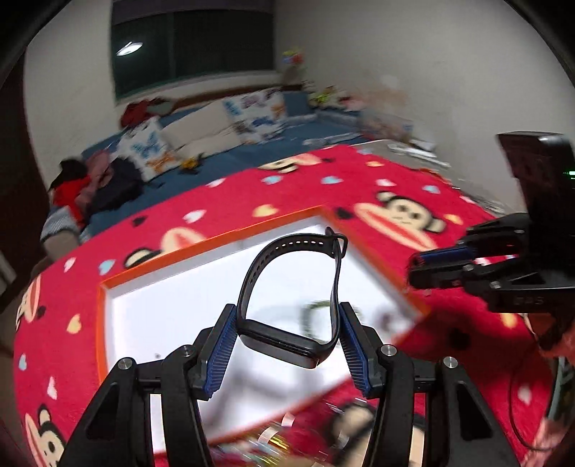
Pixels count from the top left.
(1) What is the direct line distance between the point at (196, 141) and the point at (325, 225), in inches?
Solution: 60.6
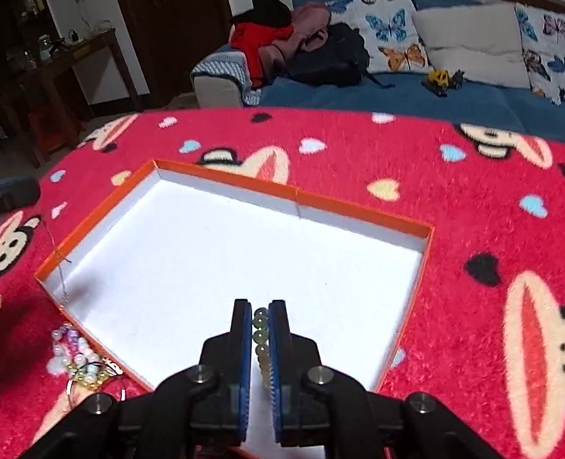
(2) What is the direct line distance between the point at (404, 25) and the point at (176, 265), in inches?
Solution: 62.8
